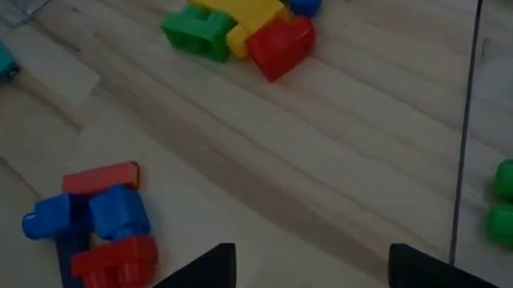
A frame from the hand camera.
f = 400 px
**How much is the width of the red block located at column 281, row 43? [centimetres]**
Roughly 5.9 cm.

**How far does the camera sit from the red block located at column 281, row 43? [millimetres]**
I'd say 338 mm.

